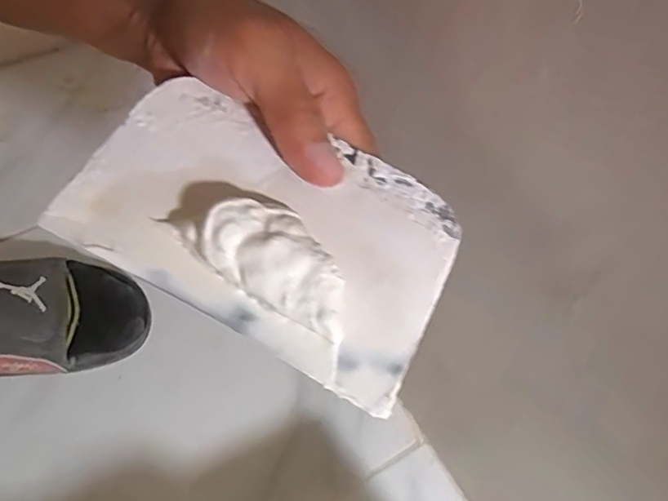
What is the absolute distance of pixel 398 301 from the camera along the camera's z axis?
20.3cm

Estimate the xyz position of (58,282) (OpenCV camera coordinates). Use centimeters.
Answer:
(-25.1, 2.9, 48.6)

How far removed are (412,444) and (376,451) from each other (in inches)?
1.36

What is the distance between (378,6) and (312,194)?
0.330 ft

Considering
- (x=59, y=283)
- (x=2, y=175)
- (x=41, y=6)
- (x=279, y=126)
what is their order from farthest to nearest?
(x=2, y=175)
(x=59, y=283)
(x=41, y=6)
(x=279, y=126)

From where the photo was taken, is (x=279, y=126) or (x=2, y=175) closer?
(x=279, y=126)

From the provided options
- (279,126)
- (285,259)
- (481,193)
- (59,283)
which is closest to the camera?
(285,259)

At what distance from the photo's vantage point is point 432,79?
243 millimetres

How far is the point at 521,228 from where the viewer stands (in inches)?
9.51

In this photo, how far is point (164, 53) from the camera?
0.810ft

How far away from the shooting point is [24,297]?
45.8 cm

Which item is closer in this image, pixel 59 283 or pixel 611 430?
pixel 611 430

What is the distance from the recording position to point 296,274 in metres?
0.189

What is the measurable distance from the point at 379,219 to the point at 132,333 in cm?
35.0

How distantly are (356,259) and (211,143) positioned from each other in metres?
0.078

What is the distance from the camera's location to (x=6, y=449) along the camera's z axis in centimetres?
46.2

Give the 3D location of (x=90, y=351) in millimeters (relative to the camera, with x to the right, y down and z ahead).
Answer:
(-214, 89, 468)

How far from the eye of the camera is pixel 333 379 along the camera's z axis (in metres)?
0.190

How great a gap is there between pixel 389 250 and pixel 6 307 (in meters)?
0.380

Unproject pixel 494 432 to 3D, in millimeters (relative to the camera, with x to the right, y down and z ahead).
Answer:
(116, 132, 385)

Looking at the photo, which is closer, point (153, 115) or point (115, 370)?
point (153, 115)

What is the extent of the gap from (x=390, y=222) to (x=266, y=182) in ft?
0.174

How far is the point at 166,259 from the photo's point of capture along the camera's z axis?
0.199m
